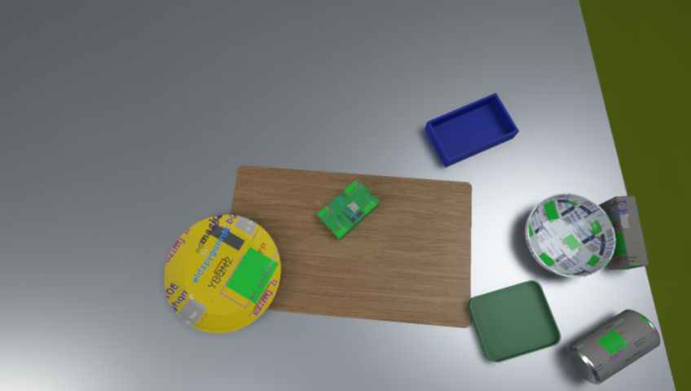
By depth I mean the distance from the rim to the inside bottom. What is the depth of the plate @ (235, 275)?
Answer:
1 centimetre.
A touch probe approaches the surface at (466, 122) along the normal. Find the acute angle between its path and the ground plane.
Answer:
90°.
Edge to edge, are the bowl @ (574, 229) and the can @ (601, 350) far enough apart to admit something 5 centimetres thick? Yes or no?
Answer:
Yes.
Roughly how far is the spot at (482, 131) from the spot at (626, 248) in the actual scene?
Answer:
31 centimetres.
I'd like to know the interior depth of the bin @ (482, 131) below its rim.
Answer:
3 centimetres.
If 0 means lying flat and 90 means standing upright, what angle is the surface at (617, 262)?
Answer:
90°.
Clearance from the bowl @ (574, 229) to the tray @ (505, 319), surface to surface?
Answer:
3 centimetres.
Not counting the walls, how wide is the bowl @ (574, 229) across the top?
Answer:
14 centimetres.
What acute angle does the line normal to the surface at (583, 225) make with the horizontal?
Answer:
53°.
